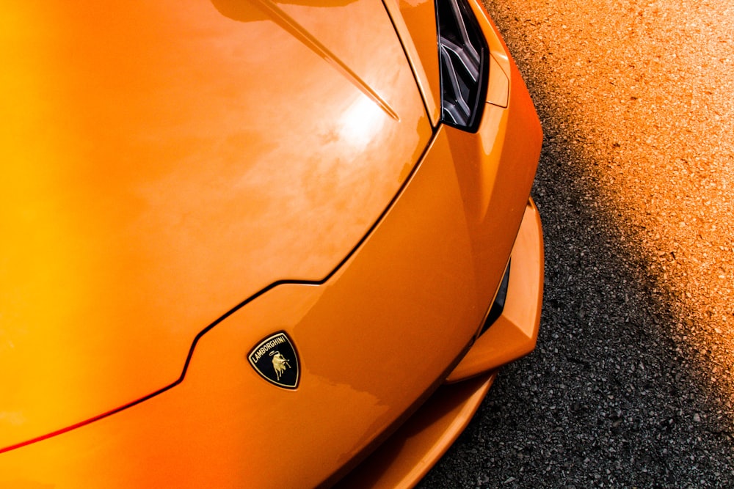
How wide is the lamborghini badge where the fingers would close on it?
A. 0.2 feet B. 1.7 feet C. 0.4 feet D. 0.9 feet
A.

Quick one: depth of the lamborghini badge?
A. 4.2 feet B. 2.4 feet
A.

